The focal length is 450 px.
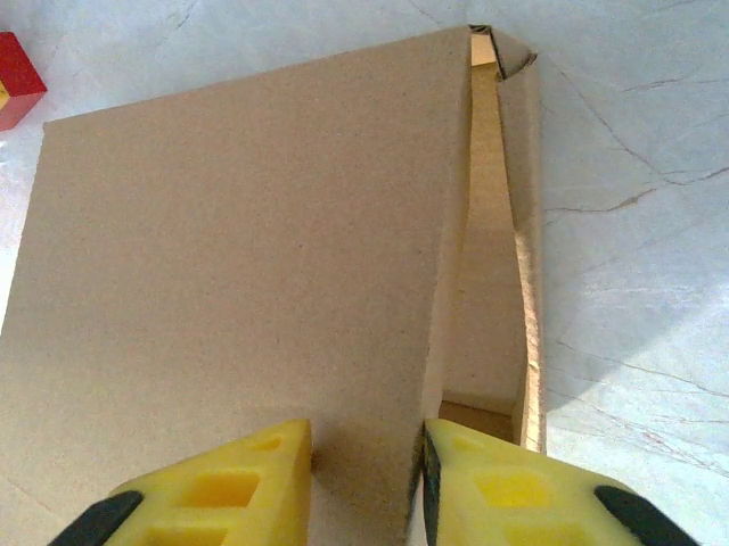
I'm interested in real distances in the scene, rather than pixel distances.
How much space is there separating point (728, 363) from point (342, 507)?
5.03 inches

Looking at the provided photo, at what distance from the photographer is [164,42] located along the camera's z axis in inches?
7.35

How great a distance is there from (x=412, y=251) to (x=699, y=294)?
9.8cm

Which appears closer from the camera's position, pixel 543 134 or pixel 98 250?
pixel 543 134

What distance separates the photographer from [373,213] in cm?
9.9

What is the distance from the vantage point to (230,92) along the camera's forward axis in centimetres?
13.2

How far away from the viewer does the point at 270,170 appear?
0.117 m

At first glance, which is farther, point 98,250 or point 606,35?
point 98,250

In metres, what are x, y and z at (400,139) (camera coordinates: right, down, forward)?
(0.009, -0.030, 0.099)

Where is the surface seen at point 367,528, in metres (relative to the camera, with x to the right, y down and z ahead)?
(0.002, 0.049, 0.086)

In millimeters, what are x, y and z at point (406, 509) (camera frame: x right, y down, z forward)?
(9, 44, 83)

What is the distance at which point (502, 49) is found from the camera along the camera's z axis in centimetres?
12.0

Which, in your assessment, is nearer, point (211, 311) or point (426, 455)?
point (426, 455)

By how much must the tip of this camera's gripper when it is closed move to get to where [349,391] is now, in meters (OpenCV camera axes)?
(-0.004, -0.011, 0.000)

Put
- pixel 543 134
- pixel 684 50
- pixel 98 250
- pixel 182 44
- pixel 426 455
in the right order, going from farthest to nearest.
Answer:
pixel 182 44 > pixel 98 250 > pixel 543 134 > pixel 684 50 > pixel 426 455

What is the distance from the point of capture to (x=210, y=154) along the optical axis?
13.1cm

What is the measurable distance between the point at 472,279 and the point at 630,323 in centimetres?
5.3

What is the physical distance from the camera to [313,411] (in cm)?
9.7

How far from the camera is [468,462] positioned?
0.234ft

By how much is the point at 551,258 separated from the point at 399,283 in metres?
0.079

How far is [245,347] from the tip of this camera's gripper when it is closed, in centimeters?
3.9

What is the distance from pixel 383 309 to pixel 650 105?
9.0 cm

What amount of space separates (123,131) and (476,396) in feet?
0.540

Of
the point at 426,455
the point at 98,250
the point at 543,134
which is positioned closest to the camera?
the point at 426,455

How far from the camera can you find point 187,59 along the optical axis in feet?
0.608

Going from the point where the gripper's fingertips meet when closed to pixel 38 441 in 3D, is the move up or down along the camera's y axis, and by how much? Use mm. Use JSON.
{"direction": "down", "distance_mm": 22}

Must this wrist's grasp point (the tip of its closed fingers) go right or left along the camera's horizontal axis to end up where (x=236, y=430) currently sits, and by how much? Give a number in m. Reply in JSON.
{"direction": "left", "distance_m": 0.031}
